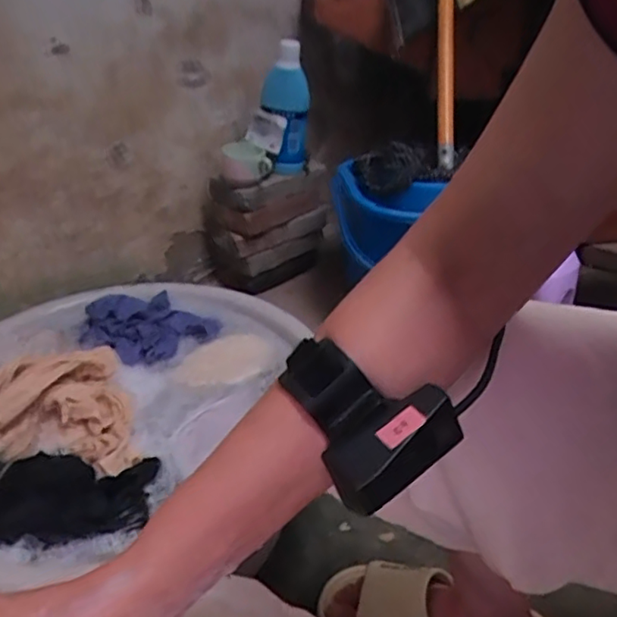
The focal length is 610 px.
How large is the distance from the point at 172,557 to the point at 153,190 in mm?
1039

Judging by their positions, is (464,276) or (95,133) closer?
(464,276)

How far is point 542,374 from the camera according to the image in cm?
38.9

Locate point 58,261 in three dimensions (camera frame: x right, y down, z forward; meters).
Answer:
(-0.455, -0.086, 1.106)

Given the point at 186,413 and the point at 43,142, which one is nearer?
the point at 186,413

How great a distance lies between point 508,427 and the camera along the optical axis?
0.39m

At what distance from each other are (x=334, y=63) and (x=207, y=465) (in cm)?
137.9

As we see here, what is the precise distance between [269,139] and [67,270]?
460 millimetres

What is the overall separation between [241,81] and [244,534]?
1.23 meters

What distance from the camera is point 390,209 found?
1.00 metres

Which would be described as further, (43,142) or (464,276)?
(43,142)

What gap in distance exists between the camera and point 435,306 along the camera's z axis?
32.9 cm

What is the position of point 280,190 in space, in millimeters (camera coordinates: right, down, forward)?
(-59, -245, 1264)

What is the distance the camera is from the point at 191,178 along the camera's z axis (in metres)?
1.27

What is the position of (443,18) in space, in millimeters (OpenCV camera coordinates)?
(246, -527, 1103)

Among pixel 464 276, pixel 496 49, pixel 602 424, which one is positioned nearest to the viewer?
pixel 464 276

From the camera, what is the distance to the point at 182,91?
122.0 centimetres

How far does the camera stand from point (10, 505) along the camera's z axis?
1.815 feet

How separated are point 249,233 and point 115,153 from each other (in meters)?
0.30

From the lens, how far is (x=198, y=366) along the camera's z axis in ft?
2.56

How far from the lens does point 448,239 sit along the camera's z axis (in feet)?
1.06

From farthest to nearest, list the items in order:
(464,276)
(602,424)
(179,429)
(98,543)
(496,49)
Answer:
1. (496,49)
2. (179,429)
3. (98,543)
4. (602,424)
5. (464,276)

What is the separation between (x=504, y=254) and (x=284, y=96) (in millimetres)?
974
